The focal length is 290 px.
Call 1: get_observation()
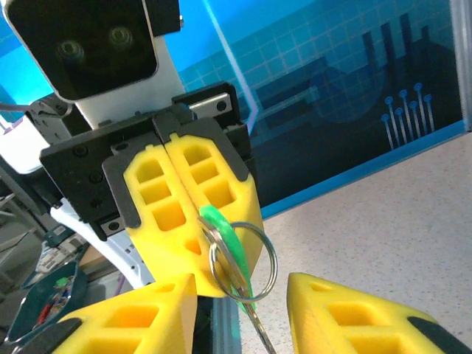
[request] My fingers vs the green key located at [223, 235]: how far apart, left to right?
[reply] For the green key located at [223, 235]: 5 mm left.
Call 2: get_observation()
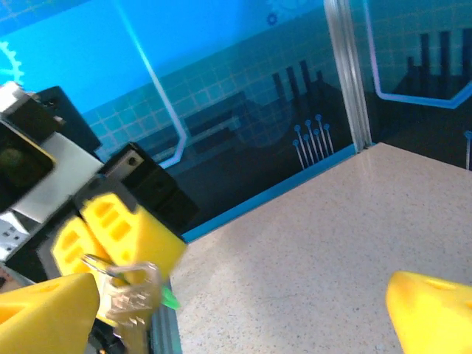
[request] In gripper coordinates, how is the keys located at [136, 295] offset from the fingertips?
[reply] To get to the keys located at [136, 295]: 40 mm left, 18 mm down and 12 mm forward.
